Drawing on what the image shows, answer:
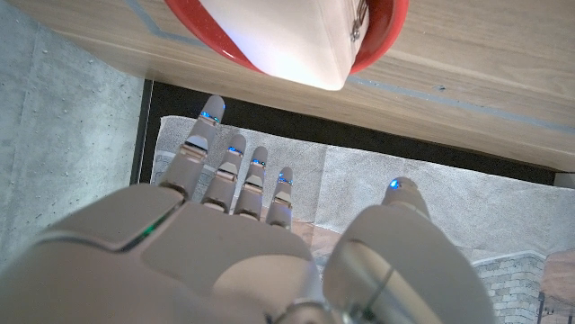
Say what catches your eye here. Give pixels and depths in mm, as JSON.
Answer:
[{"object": "small metal clasp", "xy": [357, 30], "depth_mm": 136}]

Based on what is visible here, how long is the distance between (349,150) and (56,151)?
2.130 ft

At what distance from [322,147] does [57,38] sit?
1.877ft

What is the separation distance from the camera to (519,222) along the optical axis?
559 mm

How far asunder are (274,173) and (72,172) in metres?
0.45

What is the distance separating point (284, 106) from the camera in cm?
51.6

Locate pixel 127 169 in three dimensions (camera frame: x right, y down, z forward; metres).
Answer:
(-0.486, 0.008, 0.618)

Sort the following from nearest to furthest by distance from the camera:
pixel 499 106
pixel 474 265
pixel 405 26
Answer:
1. pixel 405 26
2. pixel 499 106
3. pixel 474 265

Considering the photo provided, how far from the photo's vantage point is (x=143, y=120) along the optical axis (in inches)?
20.99

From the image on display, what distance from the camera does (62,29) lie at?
0.34m

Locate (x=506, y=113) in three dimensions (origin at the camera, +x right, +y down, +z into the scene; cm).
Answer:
(35.8, -7.9, 32.1)

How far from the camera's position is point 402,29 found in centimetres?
19.5

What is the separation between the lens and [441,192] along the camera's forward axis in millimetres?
548

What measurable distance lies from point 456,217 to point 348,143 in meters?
0.36

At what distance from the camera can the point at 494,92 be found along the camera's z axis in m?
0.27

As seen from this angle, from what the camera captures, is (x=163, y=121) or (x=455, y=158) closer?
(x=163, y=121)

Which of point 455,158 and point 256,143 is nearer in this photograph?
point 256,143

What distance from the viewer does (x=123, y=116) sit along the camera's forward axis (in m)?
0.57
